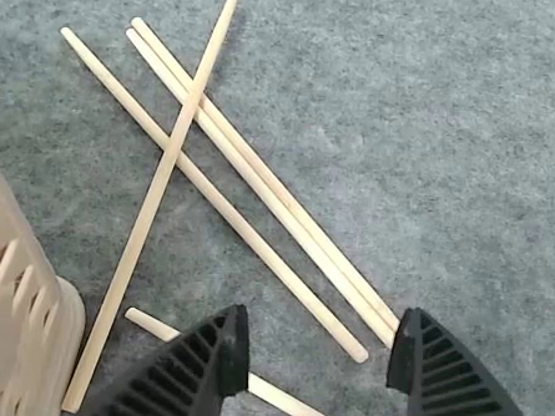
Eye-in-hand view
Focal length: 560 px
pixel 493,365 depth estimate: 0.217 m
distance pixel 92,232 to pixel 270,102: 0.101 m
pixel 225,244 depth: 0.228 m
